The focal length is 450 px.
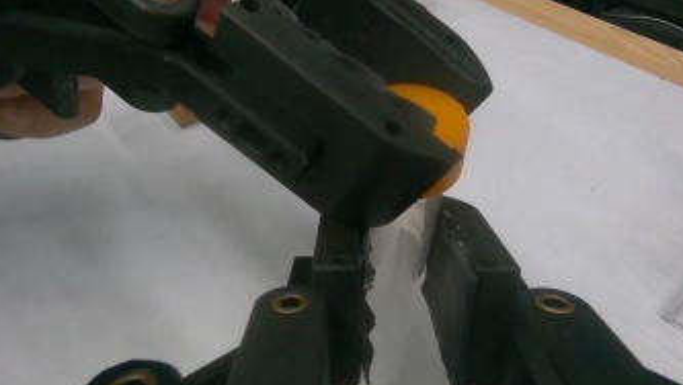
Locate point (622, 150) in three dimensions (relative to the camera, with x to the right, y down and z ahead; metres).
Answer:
(0.188, -0.028, 0.293)

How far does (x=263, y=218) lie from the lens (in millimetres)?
259

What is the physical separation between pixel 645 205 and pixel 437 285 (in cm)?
23.5

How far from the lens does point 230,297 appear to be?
0.736ft

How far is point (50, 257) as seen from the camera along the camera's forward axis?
0.243 metres

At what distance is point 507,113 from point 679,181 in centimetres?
11.5

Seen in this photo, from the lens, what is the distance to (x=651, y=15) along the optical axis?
1.672 meters

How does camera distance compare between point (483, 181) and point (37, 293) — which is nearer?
point (37, 293)

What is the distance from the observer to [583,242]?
24.3cm

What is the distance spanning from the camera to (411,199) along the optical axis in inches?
3.95

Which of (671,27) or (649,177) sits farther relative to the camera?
(671,27)

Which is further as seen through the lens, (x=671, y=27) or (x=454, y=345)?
(x=671, y=27)

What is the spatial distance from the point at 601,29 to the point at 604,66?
0.111m

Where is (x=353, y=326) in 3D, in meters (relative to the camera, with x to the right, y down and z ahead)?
(0.002, 0.024, 0.078)

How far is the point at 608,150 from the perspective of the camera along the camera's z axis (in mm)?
293

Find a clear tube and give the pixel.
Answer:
[400,273]

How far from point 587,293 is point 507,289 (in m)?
0.180

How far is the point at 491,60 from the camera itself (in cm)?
36.8
